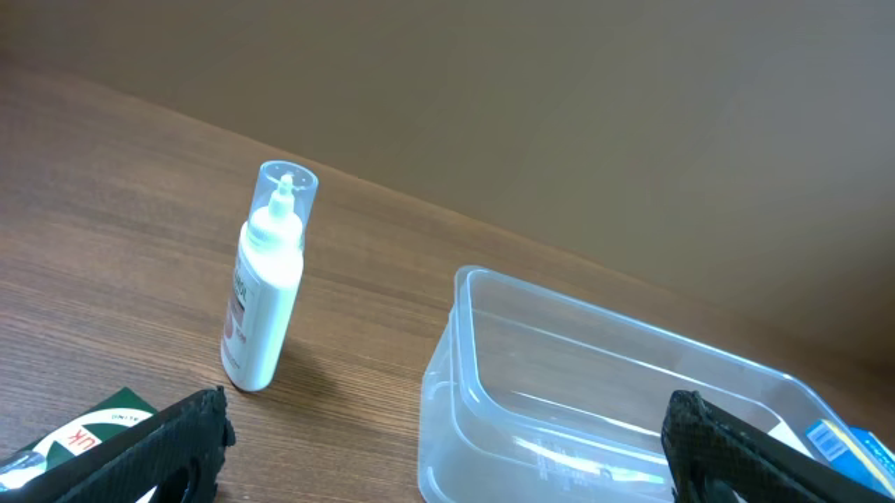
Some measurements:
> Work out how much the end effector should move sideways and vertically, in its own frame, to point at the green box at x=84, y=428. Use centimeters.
left: 16.4 centimeters, down: 8.8 centimeters
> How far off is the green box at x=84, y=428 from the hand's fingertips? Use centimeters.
approx. 20.1 centimeters
